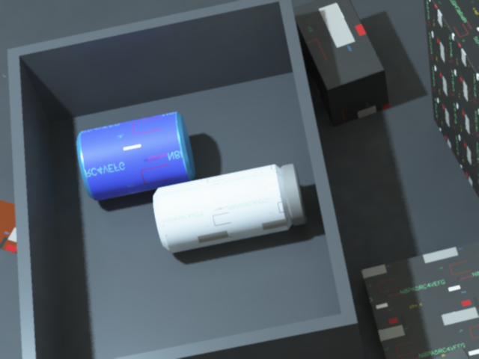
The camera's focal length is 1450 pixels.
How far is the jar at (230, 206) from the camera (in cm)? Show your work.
True size ≈ 14.5 cm
Edges: (156, 222), (300, 193)
Size in the image = √((300 - 156)² + (222 - 193)²) = 147 px
Distance from the camera = focal length · true size / size in the image = 1450 · 14.5 / 147 = 143.0 cm
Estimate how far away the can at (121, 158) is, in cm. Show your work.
True size ≈ 11.9 cm
Edges: (80, 167), (190, 145)
Size in the image = √((190 - 80)² + (167 - 145)²) = 112 px
Distance from the camera = focal length · true size / size in the image = 1450 · 11.9 / 112 = 154.1 cm
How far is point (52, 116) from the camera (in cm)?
159.3
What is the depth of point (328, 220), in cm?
133.0
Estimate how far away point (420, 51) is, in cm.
157.8
